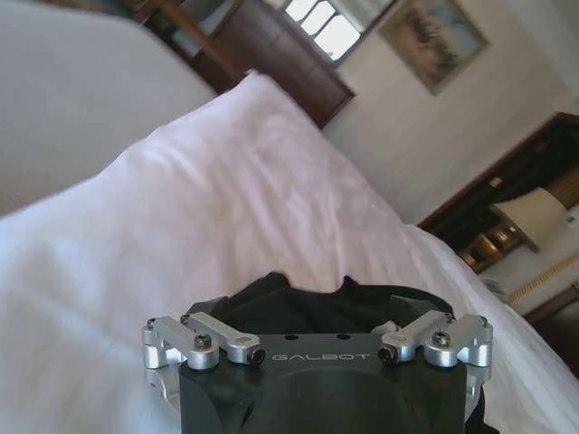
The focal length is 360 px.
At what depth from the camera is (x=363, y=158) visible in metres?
3.588

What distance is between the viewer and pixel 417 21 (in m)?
3.058

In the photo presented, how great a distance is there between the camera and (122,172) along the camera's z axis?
1.167 feet

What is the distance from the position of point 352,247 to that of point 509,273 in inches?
93.92

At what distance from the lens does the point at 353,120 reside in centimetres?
343.7

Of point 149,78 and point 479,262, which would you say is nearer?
point 149,78

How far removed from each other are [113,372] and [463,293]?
1.376 m

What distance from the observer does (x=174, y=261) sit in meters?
0.291

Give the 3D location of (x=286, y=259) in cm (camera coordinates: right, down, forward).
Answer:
(-0.6, 4.6, 44.3)

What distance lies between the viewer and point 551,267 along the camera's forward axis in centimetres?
231.8

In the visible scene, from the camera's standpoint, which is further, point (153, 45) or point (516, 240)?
point (516, 240)

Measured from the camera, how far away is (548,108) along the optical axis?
3.325m

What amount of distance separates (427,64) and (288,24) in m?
1.353

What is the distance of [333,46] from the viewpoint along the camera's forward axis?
314.7cm

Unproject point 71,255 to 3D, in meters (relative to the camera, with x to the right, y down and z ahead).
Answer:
(-0.144, 0.022, 0.233)

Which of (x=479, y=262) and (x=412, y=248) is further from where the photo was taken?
(x=479, y=262)

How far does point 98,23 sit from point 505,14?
3318mm
